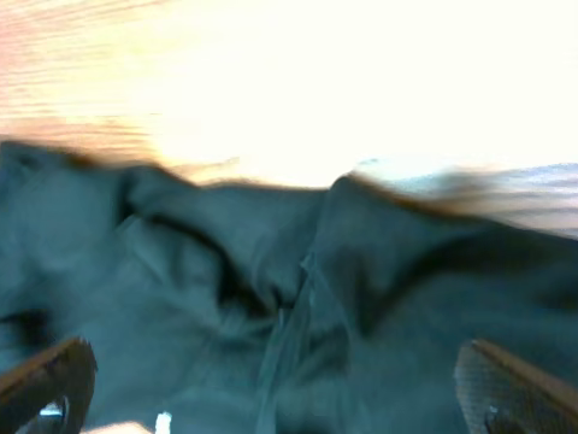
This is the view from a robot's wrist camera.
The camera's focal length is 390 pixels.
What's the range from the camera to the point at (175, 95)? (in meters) About 0.235 m from the camera.
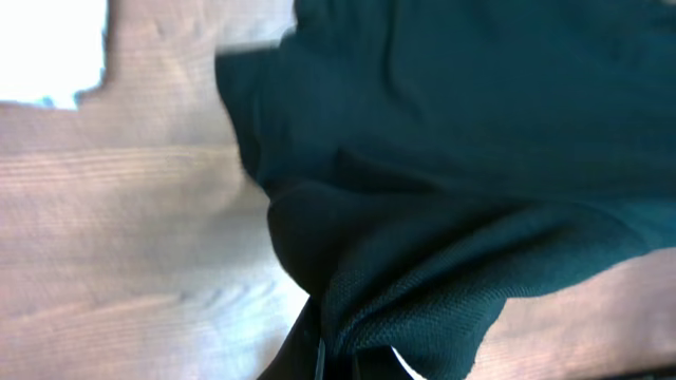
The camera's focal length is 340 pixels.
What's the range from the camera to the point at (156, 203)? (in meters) About 0.362 m from the camera.
